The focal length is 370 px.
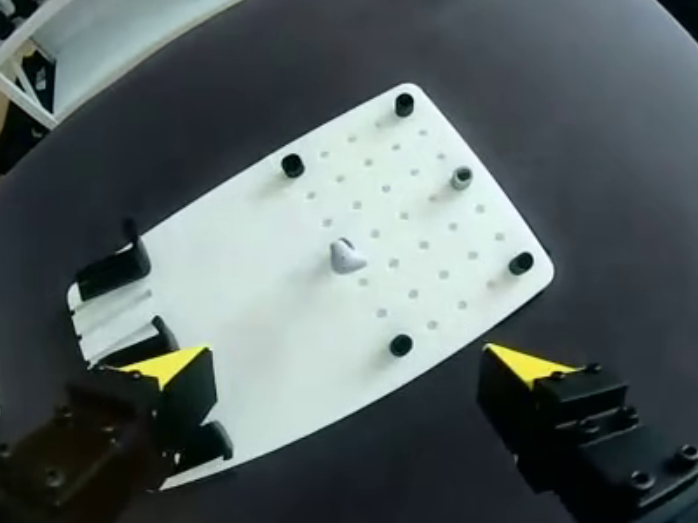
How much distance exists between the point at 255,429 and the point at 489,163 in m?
0.21

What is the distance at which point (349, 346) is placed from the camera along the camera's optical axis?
0.20 metres

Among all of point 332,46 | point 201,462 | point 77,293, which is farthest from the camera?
point 332,46

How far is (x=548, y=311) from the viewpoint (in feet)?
0.64

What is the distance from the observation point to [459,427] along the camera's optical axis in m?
0.19

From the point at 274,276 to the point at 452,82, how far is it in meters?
0.18

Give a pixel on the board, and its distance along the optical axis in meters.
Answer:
(260,323), 0.204 meters

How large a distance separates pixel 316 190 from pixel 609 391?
18.6 cm

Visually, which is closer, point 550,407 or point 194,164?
point 550,407

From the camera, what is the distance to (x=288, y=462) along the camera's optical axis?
19.1cm

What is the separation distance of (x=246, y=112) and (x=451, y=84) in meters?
0.15

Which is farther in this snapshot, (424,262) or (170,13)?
(170,13)

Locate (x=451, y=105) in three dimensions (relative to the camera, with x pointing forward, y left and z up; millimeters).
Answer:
(228, -69, 105)

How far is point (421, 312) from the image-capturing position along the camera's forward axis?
7.77 inches

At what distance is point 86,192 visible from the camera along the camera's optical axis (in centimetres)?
24.6

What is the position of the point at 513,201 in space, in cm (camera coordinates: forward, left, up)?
(21.0, -10.2, 3.6)

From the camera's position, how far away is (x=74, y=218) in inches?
9.54

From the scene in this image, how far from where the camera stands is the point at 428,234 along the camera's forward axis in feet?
0.68

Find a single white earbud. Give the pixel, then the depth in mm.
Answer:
(342,255), 171 mm
